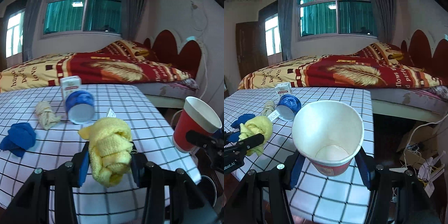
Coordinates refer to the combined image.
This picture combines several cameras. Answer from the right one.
Q: How far is pixel [338, 52] located from the red paper cup seen at [328, 130]? Roughly is fine.
A: 79 inches
Q: Give me the range from the camera to the red paper cup seen at [328, 130]. Roughly is fine.
A: 5 inches
Q: Taking pixel [305, 128] as the reference, how far behind it is pixel [396, 42] in depth? Roughly is fine.
A: 50 inches
Q: Find the depth of pixel [336, 205]. Roughly is fine.
A: 5 inches
Q: 40 inches: is pixel [267, 60] farther than that from the camera? Write 1 for yes and 0 for no.
A: 1
Q: I'd like the distance from the camera to pixel [338, 52]. Roughly is fine.
A: 70 inches
